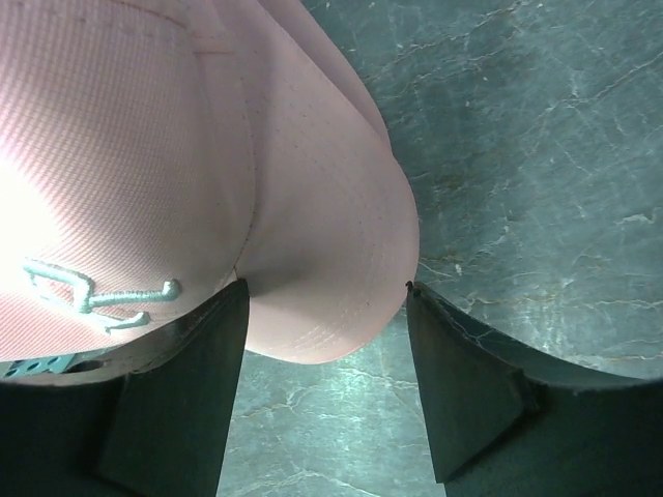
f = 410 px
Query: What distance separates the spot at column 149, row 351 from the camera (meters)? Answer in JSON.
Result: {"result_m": 0.084}
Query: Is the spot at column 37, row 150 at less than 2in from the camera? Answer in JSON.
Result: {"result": false}
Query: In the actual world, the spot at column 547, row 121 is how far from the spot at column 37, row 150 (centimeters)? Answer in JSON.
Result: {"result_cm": 21.9}
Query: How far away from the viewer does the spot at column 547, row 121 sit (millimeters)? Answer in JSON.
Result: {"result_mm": 209}
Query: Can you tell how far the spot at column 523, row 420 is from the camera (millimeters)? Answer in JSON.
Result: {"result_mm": 61}
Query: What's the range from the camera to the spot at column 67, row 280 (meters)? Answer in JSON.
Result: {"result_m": 0.102}
